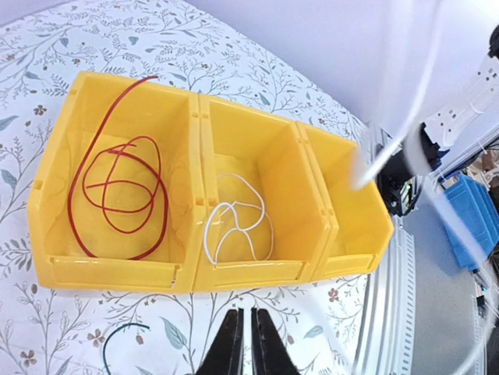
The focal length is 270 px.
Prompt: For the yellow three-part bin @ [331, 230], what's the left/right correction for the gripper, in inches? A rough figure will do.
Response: right by 3 in

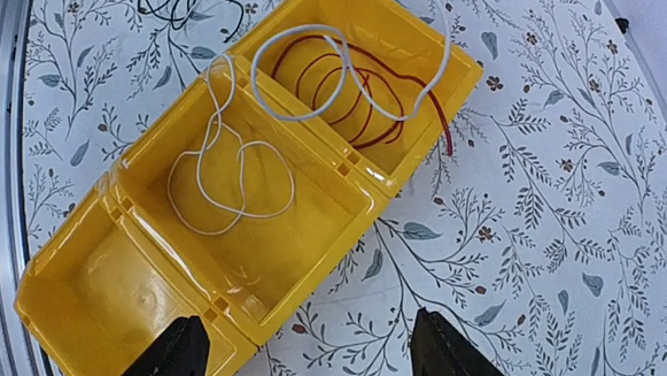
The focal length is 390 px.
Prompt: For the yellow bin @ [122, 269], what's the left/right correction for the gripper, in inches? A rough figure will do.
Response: left by 6 in

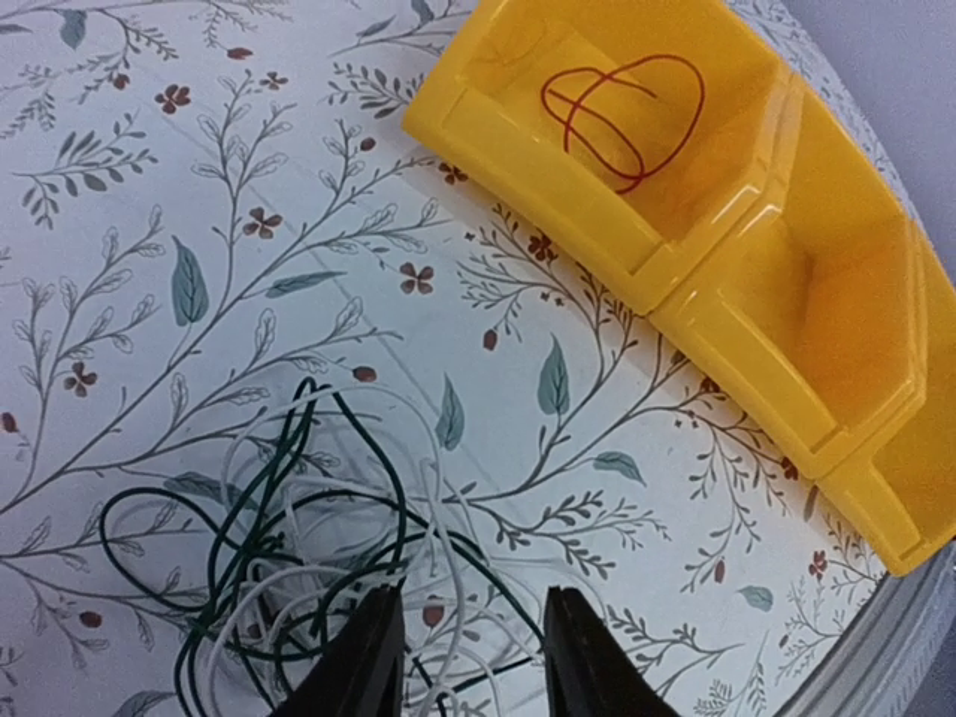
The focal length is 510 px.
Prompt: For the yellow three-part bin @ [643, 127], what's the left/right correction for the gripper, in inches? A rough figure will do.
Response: right by 4 in

